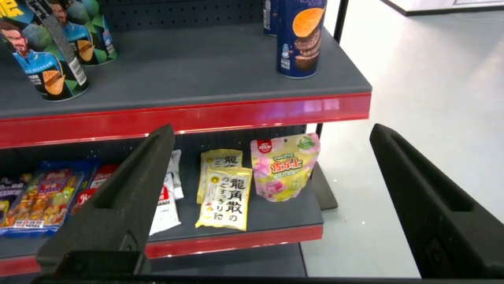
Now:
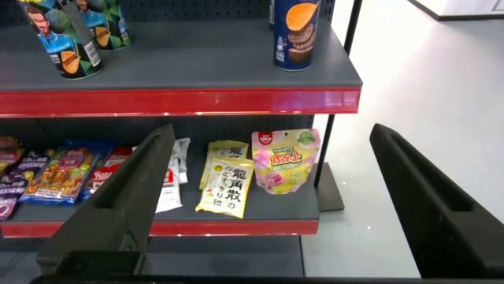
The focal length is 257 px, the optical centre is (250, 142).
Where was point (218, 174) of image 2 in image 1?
[215, 186]
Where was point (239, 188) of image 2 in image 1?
[239, 198]
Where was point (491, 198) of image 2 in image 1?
[471, 183]
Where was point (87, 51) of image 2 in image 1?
[72, 69]
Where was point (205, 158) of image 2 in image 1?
[200, 169]
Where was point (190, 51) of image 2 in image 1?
[184, 62]
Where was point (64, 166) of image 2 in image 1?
[45, 191]
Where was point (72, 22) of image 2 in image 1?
[54, 38]
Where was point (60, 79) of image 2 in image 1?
[42, 101]
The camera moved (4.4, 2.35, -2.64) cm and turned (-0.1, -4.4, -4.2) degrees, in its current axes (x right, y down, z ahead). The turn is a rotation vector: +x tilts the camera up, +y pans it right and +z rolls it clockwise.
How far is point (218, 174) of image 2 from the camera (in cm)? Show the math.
Match in image 1: (215, 186)
Lens distortion: small
Corrected for the turn = (215, 186) rotated by (0.1, 4.4, 4.2) degrees = (232, 183)
Shift in x = 232 - 218 = 14 px
Pixels from centre = 232 - 250 = -18 px
Depth = (focal length * move right - pixels from centre * move ahead) / shift = (257 * 4.4 - (-18) * (-2.64)) / 14 = (1130.8 - 47.52) / 14 = 1083.28 / 14 = 77.4 cm
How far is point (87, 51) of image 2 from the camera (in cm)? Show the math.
Match in image 1: (72, 69)
Lens distortion: small
Corrected for the turn = (72, 69) rotated by (0.1, 4.4, 4.2) degrees = (105, 60)
Shift in x = 105 - 87 = 18 px
Pixels from centre = 105 - 250 = -145 px
Depth = (focal length * move right - pixels from centre * move ahead) / shift = (257 * 4.4 - (-145) * (-2.64)) / 18 = (1130.8 - 382.8) / 18 = 748 / 18 = 41.6 cm
